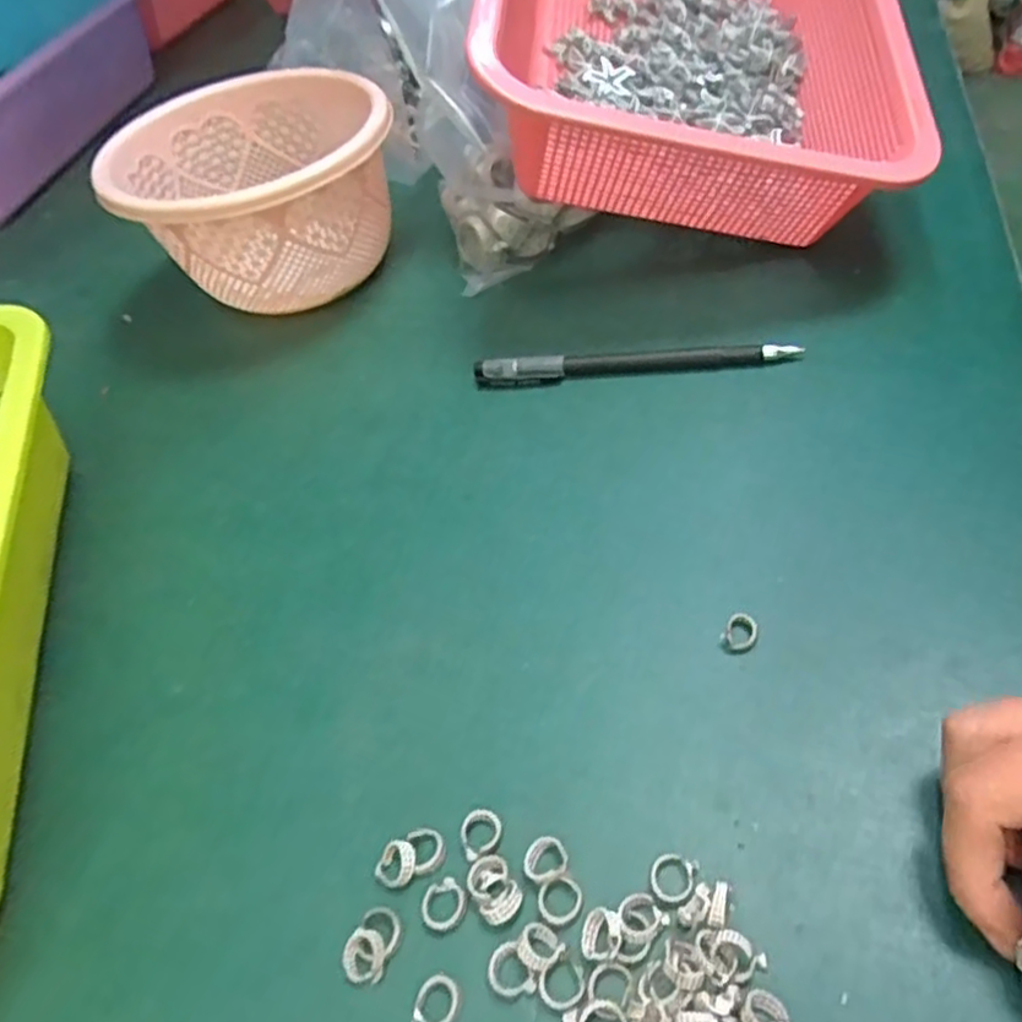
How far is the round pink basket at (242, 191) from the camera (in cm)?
43.8
